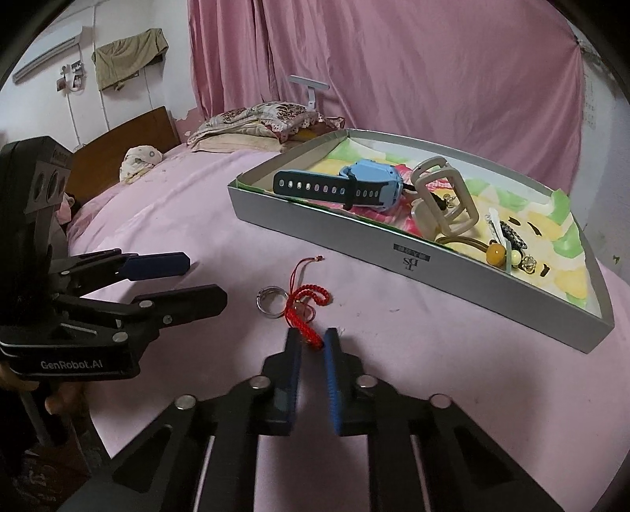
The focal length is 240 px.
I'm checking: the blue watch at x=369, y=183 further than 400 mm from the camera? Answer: no
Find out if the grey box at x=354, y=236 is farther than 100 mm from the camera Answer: yes
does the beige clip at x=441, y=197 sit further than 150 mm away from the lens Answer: yes
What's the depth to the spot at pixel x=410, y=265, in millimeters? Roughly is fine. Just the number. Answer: 143
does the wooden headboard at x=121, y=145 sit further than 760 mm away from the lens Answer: yes
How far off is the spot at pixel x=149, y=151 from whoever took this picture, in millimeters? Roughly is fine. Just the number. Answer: 1607
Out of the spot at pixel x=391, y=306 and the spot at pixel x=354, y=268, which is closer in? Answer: spot at pixel x=391, y=306
